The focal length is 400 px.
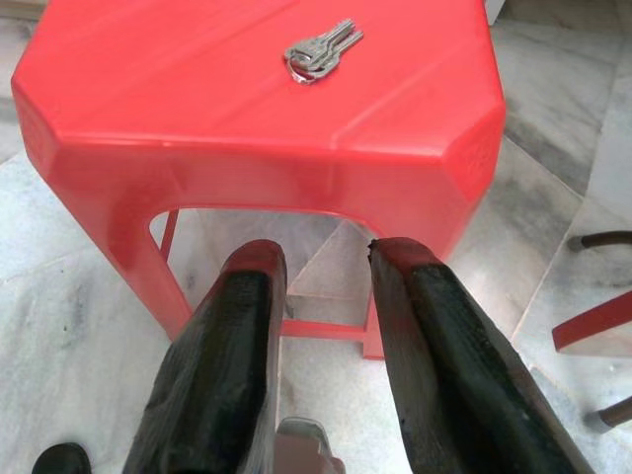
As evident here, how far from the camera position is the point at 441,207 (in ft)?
0.714

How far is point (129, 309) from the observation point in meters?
0.611

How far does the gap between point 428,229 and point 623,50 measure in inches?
38.58

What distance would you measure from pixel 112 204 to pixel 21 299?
1.707 feet

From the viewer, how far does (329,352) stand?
1.928 ft

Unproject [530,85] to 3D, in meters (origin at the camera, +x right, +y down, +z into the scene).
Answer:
(0.459, -0.315, 0.836)

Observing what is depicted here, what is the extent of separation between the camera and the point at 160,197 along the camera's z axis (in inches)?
8.80

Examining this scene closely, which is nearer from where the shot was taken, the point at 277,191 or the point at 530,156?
the point at 277,191

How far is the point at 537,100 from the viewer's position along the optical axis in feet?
2.690

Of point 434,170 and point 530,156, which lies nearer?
point 434,170

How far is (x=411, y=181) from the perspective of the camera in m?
0.198

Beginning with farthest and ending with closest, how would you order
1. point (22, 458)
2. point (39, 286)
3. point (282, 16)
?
point (39, 286), point (22, 458), point (282, 16)

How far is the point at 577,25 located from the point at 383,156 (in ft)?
3.364

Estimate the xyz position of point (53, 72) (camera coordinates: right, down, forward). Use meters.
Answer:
(-0.138, -0.086, 0.210)

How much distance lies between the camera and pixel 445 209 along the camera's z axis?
0.220m

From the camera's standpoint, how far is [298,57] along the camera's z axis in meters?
0.209

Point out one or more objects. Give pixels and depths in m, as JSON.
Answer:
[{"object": "keys", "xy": [318, 51], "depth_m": 0.210}]

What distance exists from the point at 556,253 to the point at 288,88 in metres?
0.639
